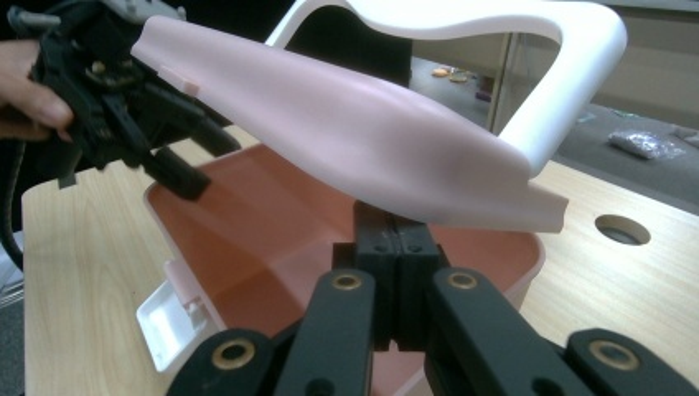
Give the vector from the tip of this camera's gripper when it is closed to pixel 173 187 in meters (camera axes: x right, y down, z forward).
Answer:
(-0.130, -0.014, 0.135)

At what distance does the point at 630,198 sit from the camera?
42.2 centimetres

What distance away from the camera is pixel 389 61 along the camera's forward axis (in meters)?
1.531

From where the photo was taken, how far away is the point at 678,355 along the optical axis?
0.264 metres

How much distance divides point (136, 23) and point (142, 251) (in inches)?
9.35

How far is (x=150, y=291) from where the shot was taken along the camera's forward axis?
33.3 cm

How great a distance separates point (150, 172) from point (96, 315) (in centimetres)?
16.6

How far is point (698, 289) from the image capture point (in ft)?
1.022

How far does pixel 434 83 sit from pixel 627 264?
104.24 inches

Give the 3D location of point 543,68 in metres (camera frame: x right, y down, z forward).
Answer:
(0.861, -0.572, 1.577)

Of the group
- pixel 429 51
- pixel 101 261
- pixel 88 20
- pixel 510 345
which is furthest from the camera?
pixel 429 51

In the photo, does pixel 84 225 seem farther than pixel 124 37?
Yes

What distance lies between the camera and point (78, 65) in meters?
0.230

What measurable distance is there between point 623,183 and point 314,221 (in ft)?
5.728

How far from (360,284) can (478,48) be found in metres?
2.015

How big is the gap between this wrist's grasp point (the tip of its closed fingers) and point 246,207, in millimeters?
214

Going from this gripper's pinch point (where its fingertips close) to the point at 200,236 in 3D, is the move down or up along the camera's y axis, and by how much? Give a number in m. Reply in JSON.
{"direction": "down", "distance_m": 0.025}

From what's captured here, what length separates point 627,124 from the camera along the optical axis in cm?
200.7

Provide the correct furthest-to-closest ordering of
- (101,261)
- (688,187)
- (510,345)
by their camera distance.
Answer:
1. (688,187)
2. (101,261)
3. (510,345)

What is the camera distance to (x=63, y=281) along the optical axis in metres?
0.348

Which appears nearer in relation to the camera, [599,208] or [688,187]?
[599,208]

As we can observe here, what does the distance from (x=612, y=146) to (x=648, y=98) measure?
0.581m

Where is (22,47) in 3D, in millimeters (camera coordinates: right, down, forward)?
(-202, -93, 220)

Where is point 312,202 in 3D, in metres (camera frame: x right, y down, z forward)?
(-0.035, 0.004, 0.345)

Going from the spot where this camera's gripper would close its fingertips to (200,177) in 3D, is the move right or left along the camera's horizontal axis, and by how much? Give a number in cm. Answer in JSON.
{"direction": "left", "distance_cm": 11.3}

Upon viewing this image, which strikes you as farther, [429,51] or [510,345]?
[429,51]

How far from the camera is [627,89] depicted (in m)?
1.371
